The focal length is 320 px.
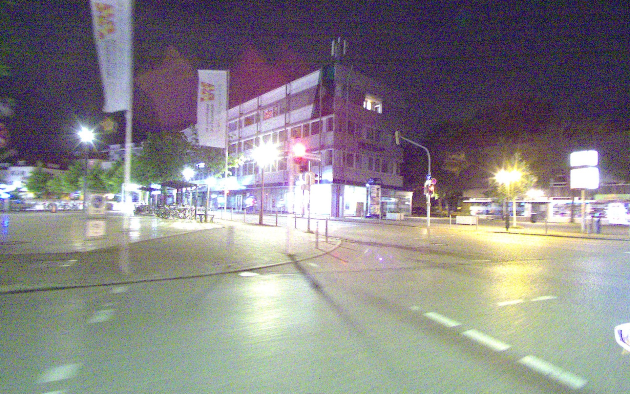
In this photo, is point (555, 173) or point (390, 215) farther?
point (555, 173)

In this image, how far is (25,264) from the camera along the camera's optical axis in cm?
679

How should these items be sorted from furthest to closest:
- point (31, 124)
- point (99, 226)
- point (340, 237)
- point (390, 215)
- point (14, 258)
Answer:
point (390, 215)
point (340, 237)
point (99, 226)
point (14, 258)
point (31, 124)

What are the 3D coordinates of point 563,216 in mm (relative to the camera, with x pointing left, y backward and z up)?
(-31142, -40844, -2033)

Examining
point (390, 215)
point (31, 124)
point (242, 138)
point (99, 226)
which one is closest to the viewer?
point (31, 124)

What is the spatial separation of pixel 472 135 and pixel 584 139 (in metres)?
34.5

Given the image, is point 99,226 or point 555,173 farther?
point 555,173

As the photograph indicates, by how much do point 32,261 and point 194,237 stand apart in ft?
16.5

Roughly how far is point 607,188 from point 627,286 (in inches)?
1633

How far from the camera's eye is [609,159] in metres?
33.0

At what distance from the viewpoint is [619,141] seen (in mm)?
36706

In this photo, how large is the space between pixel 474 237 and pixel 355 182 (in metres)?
21.8

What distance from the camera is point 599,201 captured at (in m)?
38.4

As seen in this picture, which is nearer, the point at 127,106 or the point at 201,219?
the point at 127,106

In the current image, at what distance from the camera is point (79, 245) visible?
29.9ft

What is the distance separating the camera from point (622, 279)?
6.71m

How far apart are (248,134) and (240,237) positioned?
3685cm

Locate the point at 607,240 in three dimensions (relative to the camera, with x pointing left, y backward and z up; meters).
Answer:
(-14.40, -16.03, -1.94)

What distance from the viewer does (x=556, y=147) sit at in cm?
3360

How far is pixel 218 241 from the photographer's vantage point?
1122cm

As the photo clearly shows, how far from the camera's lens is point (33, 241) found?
976 centimetres

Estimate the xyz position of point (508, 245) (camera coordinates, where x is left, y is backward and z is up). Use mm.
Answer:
(-7654, -12945, -1779)

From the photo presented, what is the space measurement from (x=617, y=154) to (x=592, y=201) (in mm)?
9051
